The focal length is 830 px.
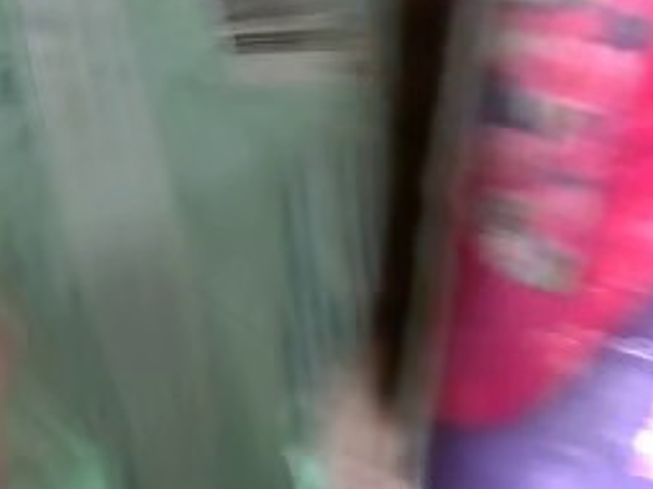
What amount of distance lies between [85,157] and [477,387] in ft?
0.187

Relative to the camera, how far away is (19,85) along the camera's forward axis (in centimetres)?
10.4

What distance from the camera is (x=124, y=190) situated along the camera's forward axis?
10.6cm

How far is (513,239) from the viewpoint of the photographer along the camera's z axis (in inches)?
3.88

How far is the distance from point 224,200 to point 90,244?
19 mm

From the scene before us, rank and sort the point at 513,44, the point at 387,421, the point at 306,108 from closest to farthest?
the point at 513,44 < the point at 306,108 < the point at 387,421

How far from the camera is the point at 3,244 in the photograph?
0.111 meters

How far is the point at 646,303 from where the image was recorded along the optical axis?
0.099m

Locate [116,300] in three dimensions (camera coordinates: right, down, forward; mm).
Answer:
(-28, 7, 107)

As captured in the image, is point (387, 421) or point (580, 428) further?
point (387, 421)

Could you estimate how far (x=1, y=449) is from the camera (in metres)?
0.139

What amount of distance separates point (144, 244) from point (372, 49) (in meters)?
0.042

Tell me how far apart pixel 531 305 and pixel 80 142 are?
0.193 feet

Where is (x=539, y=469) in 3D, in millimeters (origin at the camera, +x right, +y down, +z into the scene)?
(26, 28, 107)

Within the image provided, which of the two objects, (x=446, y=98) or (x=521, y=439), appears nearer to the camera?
(x=521, y=439)

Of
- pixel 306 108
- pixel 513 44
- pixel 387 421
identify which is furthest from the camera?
pixel 387 421

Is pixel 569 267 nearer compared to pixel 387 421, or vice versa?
pixel 569 267

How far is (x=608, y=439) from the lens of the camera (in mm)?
106

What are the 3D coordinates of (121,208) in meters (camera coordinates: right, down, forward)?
(-0.027, -0.005, 0.107)

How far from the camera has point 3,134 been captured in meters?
0.105

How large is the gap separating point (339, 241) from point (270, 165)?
17 millimetres

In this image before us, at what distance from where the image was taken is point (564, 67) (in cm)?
9.3

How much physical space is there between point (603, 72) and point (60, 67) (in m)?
0.064
